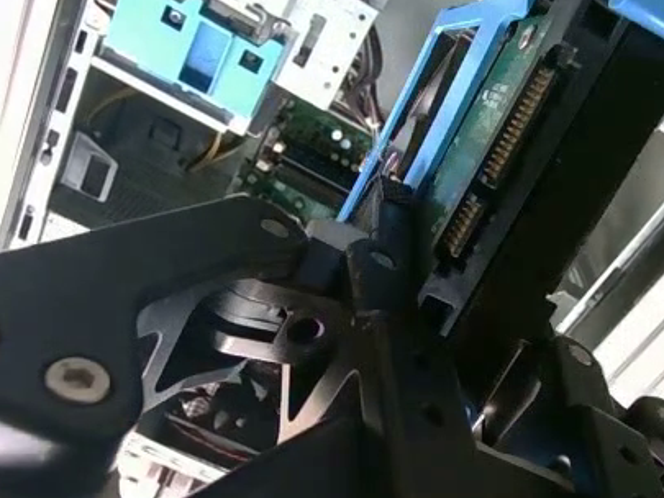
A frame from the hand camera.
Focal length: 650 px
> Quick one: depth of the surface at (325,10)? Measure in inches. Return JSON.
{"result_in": 13.3}
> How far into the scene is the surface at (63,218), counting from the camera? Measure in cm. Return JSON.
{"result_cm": 42.1}
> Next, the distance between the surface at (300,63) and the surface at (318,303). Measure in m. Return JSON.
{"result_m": 0.262}
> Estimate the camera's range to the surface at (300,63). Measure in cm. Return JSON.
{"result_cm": 35.1}
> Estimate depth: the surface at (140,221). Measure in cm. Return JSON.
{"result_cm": 9.9}
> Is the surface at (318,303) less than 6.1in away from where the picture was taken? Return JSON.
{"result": true}
